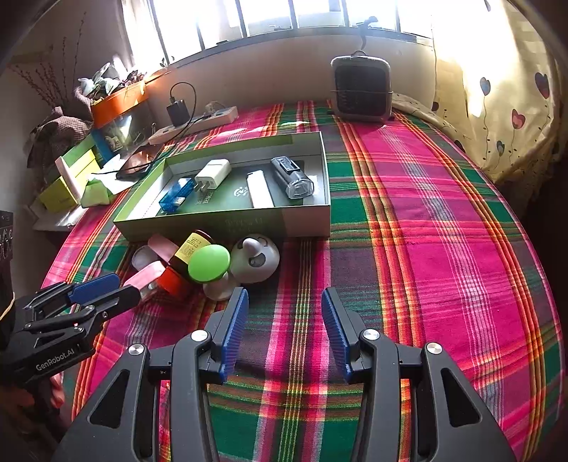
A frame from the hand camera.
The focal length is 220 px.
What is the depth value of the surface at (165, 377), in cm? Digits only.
6.2

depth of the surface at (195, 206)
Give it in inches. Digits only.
9.7

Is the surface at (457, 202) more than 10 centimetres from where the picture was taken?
Yep

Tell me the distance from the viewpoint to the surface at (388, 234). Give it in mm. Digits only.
178

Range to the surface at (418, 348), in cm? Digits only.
6.9

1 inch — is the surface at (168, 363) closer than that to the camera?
Nope

